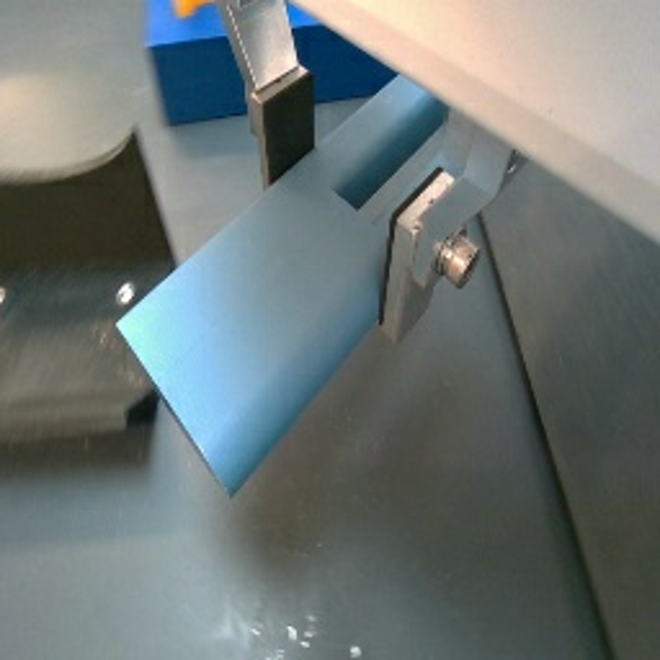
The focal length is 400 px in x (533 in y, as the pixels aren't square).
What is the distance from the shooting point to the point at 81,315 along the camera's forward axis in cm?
23.5

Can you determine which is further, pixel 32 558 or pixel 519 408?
pixel 519 408

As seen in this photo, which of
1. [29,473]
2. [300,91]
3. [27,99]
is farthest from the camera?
[27,99]

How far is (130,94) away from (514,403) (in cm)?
35.1

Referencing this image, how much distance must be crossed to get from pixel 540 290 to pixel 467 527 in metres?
0.111

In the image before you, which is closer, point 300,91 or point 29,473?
point 300,91

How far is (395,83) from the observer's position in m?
0.179

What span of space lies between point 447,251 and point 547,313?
146 millimetres

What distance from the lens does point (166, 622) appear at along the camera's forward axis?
17.6 cm

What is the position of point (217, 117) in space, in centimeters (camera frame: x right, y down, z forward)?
(-8.6, -13.1, 33.0)

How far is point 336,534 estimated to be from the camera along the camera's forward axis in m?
0.193

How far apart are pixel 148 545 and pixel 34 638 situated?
0.166ft

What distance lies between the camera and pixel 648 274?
7.54 inches

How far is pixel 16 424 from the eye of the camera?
173mm

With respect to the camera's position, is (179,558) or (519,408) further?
(519,408)

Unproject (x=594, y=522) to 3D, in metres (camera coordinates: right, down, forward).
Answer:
(0.125, 0.066, 0.183)

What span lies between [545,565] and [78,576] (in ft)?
0.714

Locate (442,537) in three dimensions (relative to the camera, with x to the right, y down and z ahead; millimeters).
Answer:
(58, 75, 193)

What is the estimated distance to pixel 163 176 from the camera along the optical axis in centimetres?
30.0

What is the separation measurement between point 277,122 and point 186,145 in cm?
20.2

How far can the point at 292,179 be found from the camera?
15.0cm

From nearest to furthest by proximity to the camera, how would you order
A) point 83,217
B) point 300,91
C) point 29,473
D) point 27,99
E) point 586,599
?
1. point 300,91
2. point 586,599
3. point 29,473
4. point 83,217
5. point 27,99

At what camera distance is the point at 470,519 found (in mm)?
197
